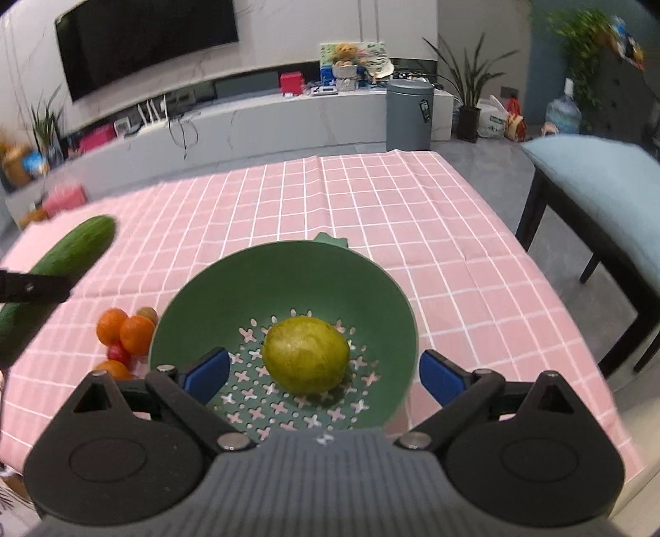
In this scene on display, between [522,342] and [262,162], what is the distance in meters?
1.61

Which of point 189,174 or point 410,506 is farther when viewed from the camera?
point 189,174

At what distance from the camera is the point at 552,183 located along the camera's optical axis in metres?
0.46

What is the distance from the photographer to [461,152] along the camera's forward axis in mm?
1583

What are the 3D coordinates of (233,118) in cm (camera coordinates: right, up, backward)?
(-51.0, 88.3, -149.6)

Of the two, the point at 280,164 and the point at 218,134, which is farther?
the point at 218,134

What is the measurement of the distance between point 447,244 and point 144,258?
439 mm

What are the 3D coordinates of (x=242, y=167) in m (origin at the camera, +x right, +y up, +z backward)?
(-0.459, 0.617, -1.600)

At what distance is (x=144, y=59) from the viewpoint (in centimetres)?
125.6

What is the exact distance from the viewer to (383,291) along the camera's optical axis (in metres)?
0.24

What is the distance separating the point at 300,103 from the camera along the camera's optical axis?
1.48m

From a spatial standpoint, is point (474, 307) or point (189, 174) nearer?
point (474, 307)

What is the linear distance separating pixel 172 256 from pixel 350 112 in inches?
58.04

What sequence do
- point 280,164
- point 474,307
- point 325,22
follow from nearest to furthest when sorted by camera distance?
point 474,307, point 280,164, point 325,22

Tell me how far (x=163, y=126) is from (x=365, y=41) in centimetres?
129.7

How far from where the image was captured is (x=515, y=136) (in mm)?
1690

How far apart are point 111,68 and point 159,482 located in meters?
2.20

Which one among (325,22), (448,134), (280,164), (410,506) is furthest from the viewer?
(448,134)

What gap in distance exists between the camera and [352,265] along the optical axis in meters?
0.26

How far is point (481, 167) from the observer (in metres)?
1.45

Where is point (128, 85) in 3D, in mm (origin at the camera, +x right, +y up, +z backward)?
(-1266, 1240, -1400)

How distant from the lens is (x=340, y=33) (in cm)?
140.0

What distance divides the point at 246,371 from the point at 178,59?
1958 mm
